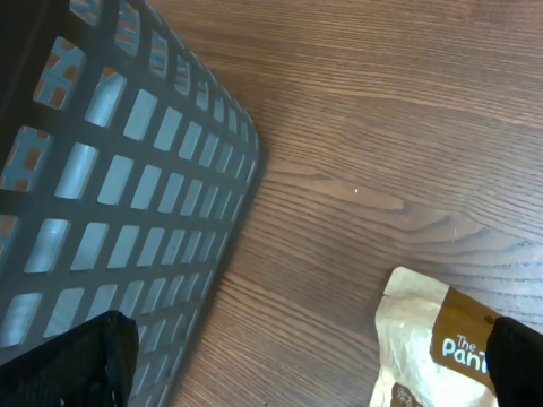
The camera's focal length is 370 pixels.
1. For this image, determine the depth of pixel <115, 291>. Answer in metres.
Roughly 0.227 metres.
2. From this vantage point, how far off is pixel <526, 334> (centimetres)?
Maybe 7.6 centimetres.
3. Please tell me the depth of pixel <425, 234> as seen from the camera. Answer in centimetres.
Approximately 30.1 centimetres.
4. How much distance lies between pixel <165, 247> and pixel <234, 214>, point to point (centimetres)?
My estimate is 9.3 centimetres.
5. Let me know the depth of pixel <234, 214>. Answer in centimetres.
About 33.9 centimetres.
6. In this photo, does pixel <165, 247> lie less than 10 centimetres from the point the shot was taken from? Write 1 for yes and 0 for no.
0
